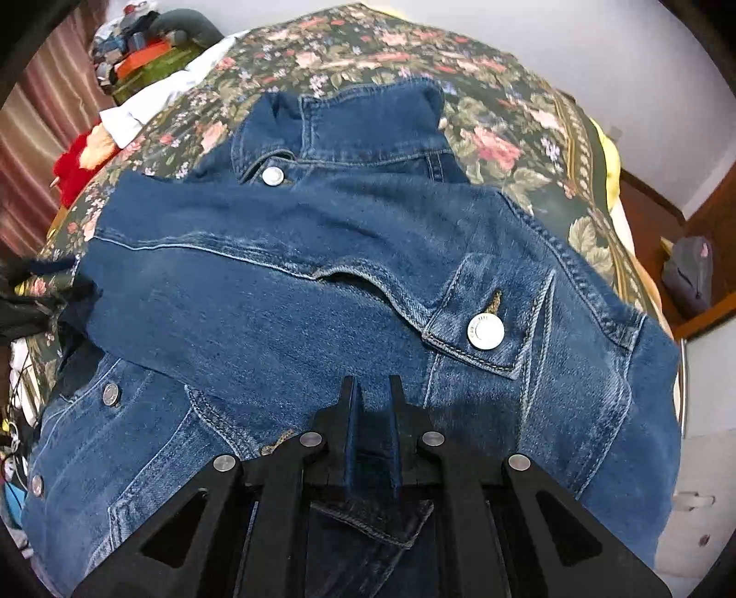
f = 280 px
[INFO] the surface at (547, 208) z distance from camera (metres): 0.16
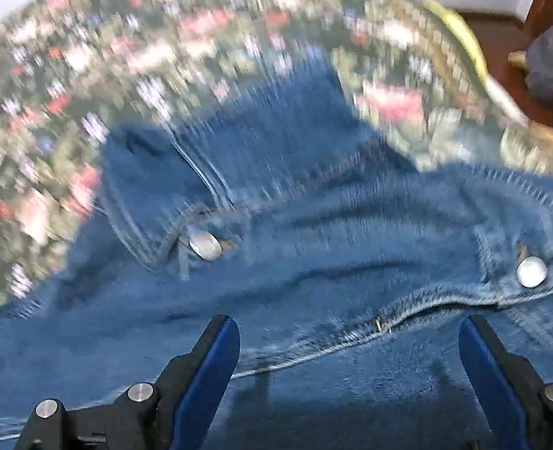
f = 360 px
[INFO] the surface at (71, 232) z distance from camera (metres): 0.27
